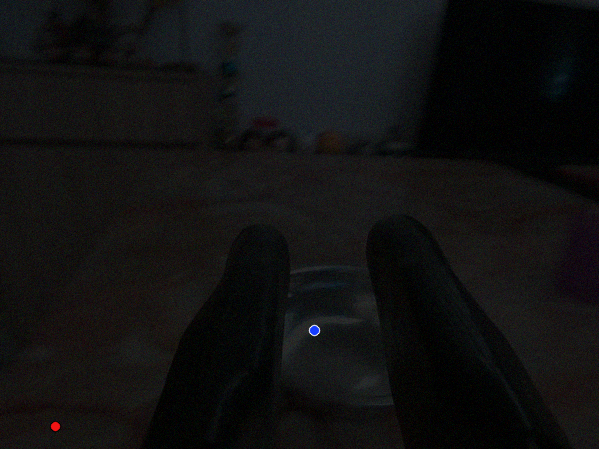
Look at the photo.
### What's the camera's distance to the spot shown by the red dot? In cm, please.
22.6

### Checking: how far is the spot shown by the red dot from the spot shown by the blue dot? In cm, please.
17.8

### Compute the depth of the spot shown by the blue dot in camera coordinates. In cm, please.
30.3

